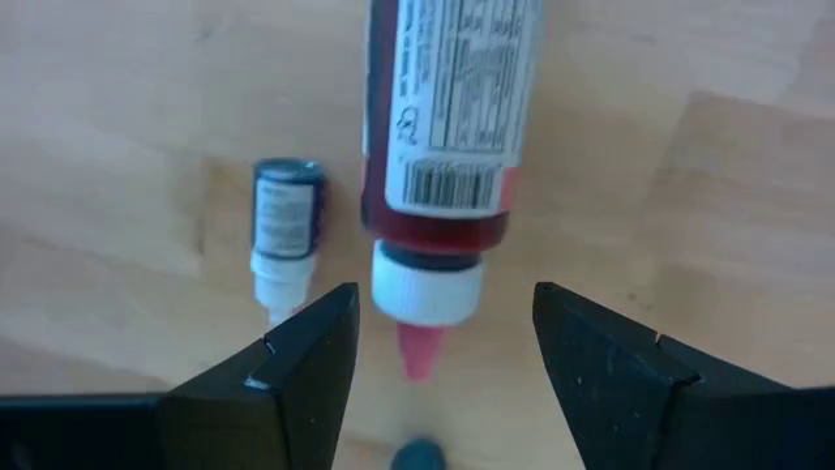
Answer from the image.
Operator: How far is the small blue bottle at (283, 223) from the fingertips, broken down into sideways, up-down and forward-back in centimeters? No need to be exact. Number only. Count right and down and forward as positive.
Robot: [-4, -2, +1]
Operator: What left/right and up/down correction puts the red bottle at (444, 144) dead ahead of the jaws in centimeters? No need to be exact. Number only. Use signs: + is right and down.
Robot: [-1, -4]
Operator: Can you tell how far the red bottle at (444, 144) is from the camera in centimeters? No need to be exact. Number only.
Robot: 8
